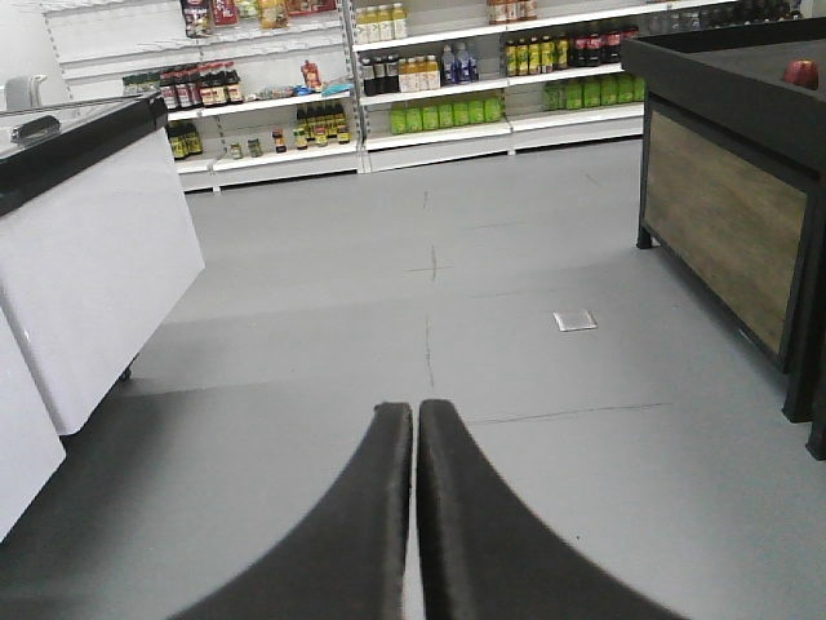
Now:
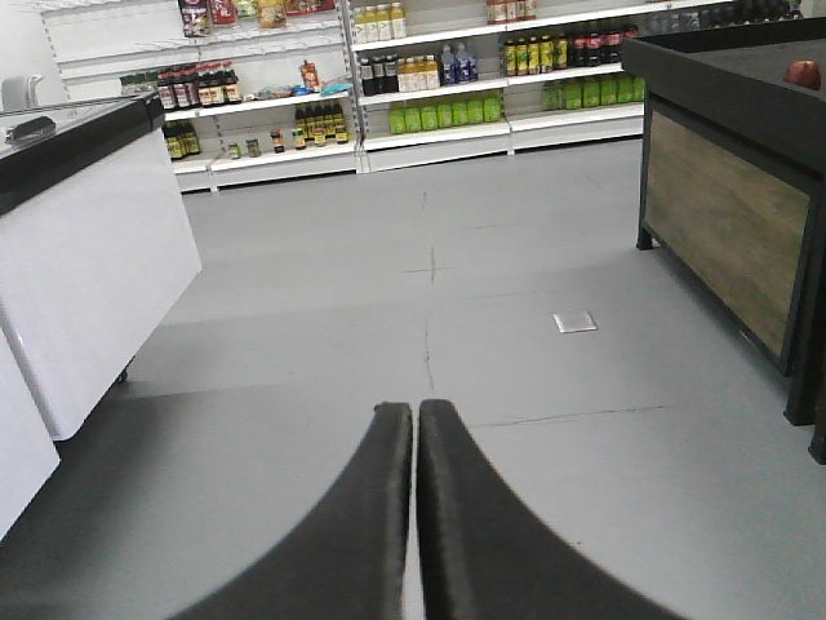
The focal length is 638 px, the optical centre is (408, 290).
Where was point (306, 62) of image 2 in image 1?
[307, 62]
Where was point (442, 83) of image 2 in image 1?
[443, 83]
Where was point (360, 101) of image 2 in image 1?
[361, 101]
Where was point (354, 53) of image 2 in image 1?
[355, 53]
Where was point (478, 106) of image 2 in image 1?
[479, 106]
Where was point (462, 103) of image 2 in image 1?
[463, 104]
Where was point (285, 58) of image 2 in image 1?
[287, 58]
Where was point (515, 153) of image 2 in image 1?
[516, 153]
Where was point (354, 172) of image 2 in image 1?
[355, 172]
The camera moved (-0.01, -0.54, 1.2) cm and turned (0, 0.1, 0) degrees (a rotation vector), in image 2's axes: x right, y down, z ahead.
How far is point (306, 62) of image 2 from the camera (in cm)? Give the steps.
In image 1: (307, 62)
Lens distortion: small
Without the rotation = (307, 62) rotated by (0, -0.1, 0) degrees = (306, 62)
Parallax in x = 306 - 306 = 0 px, too small to triangulate
Depth by eye ≈ 399.5 cm
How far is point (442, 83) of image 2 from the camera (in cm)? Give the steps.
In image 1: (443, 83)
Lens distortion: small
Without the rotation = (443, 83) rotated by (0, -0.1, 0) degrees = (442, 83)
Parallax in x = 442 - 442 = 0 px, too small to triangulate
Depth by eye ≈ 387.0 cm
